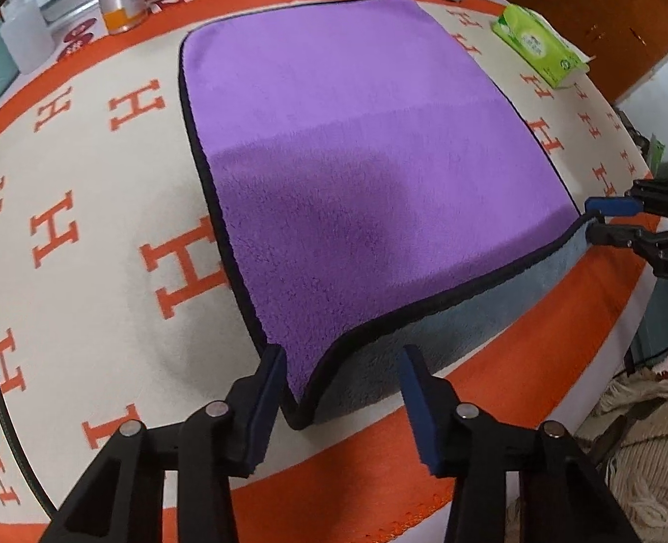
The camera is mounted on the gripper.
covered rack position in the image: covered rack not visible
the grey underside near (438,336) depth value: 13.8 cm
